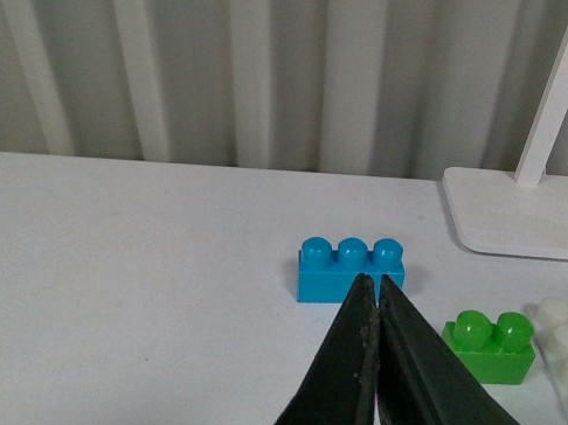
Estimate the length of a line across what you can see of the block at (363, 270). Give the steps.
Real span ≈ 9.6 cm
Edge pixels: (298, 270), (403, 270)
Span in pixels = 403 - 298 = 105 px
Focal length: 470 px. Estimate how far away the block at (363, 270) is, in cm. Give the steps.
Distance from the camera = focal length × real span / span in pixels = 470 × 9.6 / 105 = 43.0 cm
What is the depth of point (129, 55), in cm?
60.2
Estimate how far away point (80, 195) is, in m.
0.574
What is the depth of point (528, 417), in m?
0.353
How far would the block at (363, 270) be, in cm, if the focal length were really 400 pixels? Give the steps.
Distance from the camera = focal length × real span / span in pixels = 400 × 9.6 / 105 = 36.6 cm
